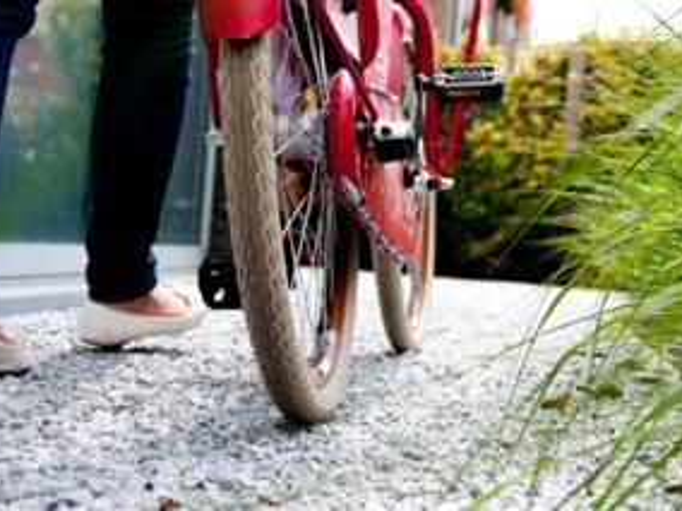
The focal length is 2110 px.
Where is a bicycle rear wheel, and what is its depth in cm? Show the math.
Position in the image: (286, 224)
Edges: (262, 37), (315, 421)
Span in the image = sqrt((315 - 262)**2 + (421 - 37)**2) = 388 px
Real span ~ 58.0 cm
Depth = focal length * real span / span in the image = 2110 * 58.0 / 388 = 315.4 cm
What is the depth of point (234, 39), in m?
2.92
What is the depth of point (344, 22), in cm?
347.2
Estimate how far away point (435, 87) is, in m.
3.95
